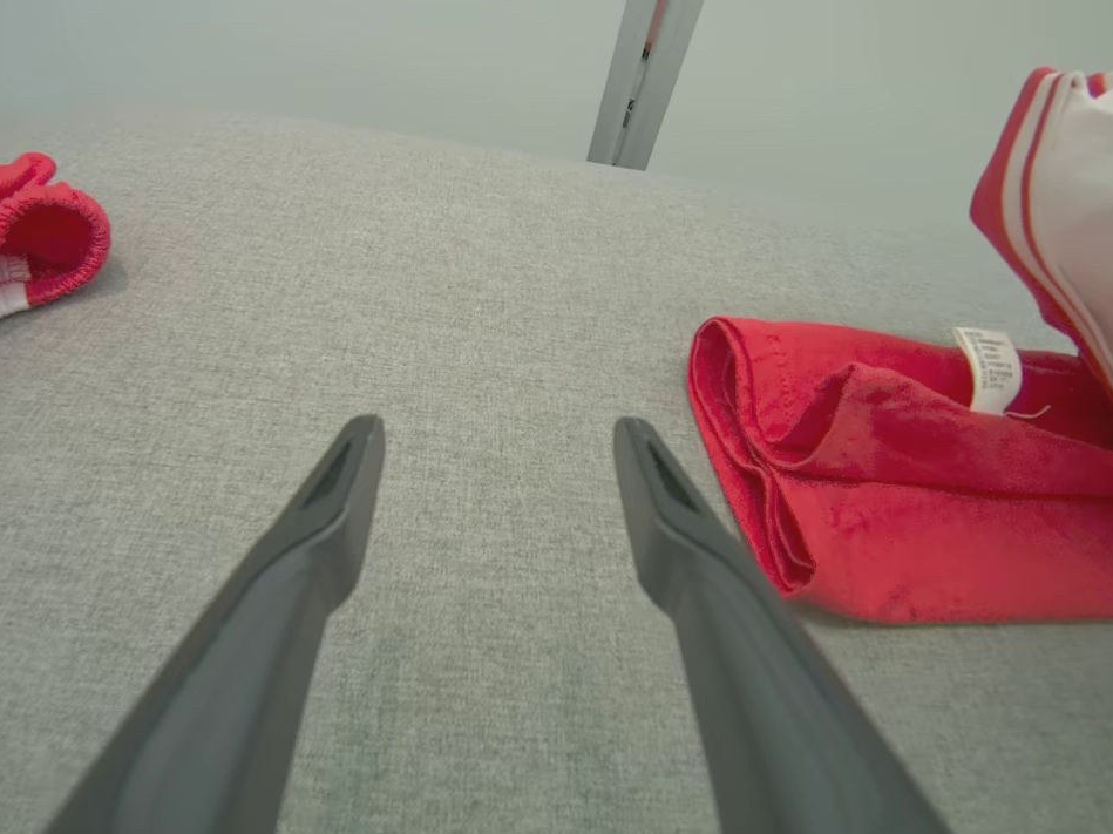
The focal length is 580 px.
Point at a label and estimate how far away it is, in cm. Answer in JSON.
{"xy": [984, 344], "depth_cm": 18.8}
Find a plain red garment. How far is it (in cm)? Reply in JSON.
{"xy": [932, 512], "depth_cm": 18.0}
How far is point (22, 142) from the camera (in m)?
0.31
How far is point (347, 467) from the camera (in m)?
0.09
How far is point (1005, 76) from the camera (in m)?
0.62
